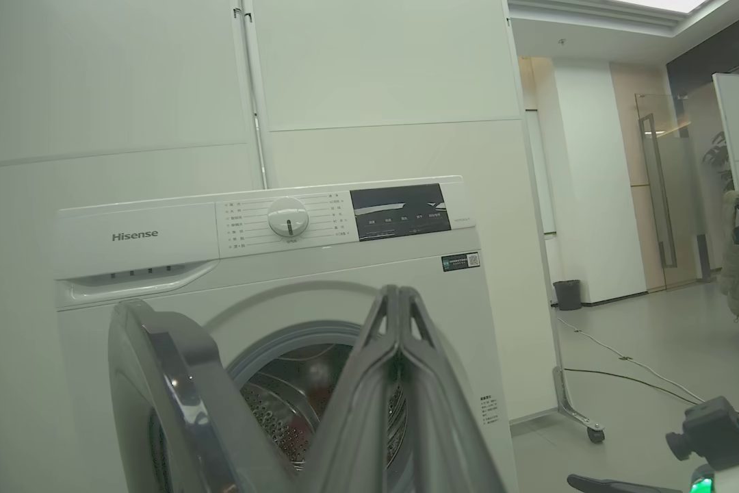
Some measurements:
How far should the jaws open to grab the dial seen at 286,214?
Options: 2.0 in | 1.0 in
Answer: 2.0 in
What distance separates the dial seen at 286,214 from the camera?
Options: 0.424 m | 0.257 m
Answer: 0.424 m
